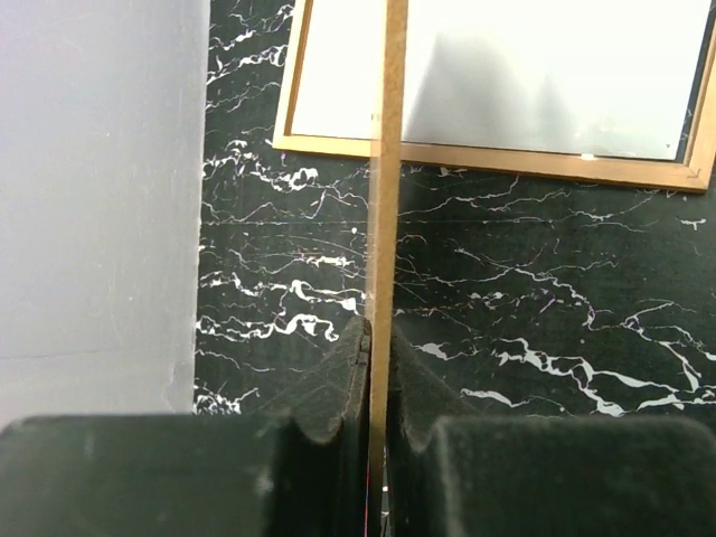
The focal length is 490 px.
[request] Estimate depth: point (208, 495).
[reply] 3.0 cm
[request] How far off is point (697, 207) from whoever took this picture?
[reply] 35.1 cm
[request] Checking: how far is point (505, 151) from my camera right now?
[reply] 43.1 cm
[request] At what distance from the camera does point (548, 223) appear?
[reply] 41.3 cm
